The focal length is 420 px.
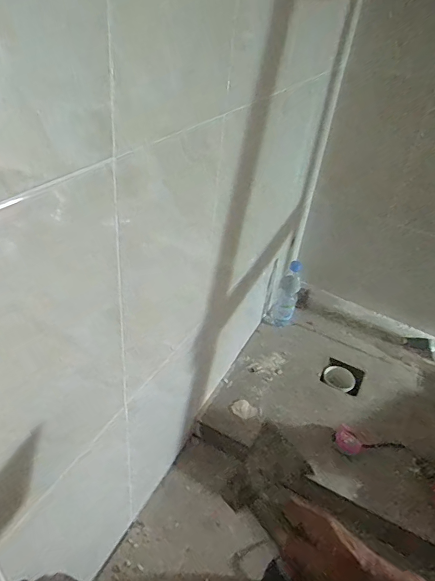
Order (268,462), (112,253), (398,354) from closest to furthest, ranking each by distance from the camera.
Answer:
(112,253)
(268,462)
(398,354)

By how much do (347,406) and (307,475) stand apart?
0.852 feet

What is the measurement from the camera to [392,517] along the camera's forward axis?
0.908 m

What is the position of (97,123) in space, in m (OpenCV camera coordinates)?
(-0.113, -0.156, 0.389)

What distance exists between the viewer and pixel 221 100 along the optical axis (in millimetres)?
600

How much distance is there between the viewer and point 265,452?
3.337 ft

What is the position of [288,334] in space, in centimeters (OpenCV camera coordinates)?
(22.4, 13.9, 130.1)

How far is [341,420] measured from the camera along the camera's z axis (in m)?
1.120

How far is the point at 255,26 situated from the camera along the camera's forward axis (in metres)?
0.599

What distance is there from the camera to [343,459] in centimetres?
99.2

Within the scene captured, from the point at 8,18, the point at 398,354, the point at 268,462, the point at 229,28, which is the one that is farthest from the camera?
the point at 398,354

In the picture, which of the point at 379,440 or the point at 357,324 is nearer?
the point at 379,440

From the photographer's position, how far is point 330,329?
4.488 feet

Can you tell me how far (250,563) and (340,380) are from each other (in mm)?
543

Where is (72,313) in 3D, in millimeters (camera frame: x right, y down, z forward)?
(-159, 25, 456)

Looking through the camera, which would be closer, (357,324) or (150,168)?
(150,168)

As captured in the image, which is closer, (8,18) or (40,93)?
(8,18)

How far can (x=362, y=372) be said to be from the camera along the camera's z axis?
4.076ft

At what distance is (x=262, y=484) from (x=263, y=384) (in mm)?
259

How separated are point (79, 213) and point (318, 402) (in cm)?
93.0

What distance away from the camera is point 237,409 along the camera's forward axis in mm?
1071

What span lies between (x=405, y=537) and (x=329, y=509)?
16.1 centimetres

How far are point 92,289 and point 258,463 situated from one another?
0.717 metres
